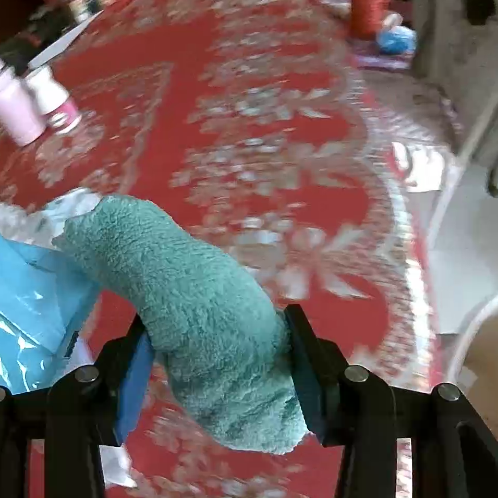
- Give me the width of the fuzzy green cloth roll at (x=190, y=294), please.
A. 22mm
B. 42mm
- B
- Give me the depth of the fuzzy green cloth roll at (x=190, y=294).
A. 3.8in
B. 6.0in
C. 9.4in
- A
